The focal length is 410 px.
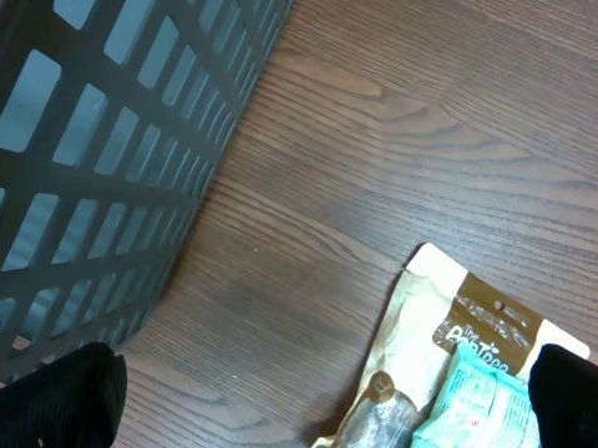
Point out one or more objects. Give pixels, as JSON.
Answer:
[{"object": "basket", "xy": [62, 162]}]

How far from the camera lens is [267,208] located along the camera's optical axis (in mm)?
337

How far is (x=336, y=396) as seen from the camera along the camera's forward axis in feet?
1.065

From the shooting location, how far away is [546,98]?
0.318 m

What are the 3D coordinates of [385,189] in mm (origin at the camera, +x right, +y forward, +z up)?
(71, 328, 28)

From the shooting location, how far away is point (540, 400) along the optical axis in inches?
3.49

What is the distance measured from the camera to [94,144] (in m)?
0.150

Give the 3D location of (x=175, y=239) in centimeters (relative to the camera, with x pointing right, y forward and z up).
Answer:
(-9.2, 30.4, -1.2)

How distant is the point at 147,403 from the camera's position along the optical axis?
34.1 cm

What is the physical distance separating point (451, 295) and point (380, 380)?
85 mm

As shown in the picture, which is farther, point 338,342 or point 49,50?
point 338,342

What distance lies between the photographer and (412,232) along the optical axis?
1.064ft

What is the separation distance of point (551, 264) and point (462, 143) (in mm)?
119

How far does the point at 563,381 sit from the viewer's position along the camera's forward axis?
80mm

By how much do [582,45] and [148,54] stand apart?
0.339 metres

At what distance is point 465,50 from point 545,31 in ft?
0.217

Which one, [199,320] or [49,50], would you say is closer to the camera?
[49,50]
